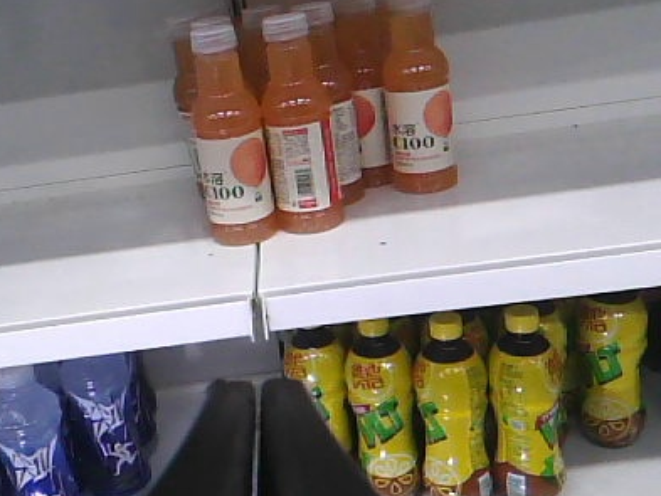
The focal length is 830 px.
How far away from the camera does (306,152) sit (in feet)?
2.433

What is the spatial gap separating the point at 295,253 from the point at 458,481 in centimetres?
28.0

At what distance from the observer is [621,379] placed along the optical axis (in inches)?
34.45

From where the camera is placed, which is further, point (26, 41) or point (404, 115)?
point (26, 41)

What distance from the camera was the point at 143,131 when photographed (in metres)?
0.957

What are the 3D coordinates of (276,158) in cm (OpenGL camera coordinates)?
(-4.9, 8.1, -75.0)

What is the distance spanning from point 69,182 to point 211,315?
1.279ft

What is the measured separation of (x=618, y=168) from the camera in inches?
32.77

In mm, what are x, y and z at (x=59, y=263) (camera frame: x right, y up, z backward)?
(-259, -15, -778)

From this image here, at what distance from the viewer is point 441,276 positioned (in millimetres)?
667

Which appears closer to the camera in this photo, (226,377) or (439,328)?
(439,328)

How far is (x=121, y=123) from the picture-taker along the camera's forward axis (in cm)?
95.2

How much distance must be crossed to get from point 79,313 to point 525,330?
0.399 metres

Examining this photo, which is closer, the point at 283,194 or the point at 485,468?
the point at 283,194

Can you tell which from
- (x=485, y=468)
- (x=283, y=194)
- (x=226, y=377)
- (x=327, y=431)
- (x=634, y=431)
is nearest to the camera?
(x=327, y=431)

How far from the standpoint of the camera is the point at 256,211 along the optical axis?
759mm

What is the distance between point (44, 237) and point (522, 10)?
574 mm

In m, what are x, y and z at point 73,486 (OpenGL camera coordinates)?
(-0.260, -0.242, -0.830)

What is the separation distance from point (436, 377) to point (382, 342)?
0.060 m

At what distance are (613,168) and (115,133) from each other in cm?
54.0

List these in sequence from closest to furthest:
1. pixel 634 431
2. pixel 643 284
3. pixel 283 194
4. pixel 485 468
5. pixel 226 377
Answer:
pixel 643 284
pixel 283 194
pixel 485 468
pixel 634 431
pixel 226 377

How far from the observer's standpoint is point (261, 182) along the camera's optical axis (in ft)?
2.473

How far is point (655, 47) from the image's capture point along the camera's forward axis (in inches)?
37.76
